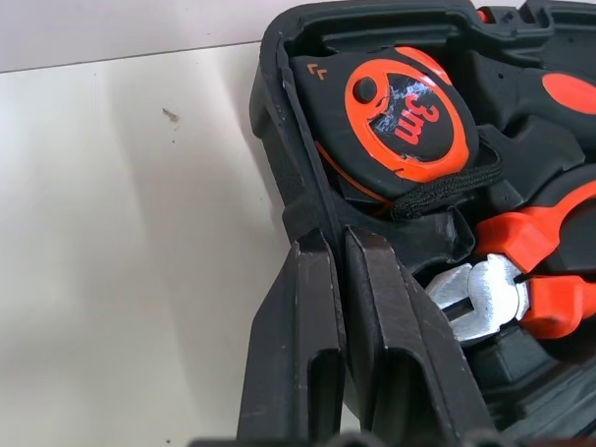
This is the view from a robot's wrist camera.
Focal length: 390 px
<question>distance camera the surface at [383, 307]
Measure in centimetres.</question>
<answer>6.6</answer>
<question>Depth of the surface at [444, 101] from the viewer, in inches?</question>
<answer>5.0</answer>
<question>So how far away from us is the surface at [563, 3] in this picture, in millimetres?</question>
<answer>169</answer>
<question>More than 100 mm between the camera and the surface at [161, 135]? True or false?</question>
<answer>true</answer>
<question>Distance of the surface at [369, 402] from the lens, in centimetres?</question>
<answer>6.7</answer>
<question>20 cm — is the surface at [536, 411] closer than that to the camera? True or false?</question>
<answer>true</answer>
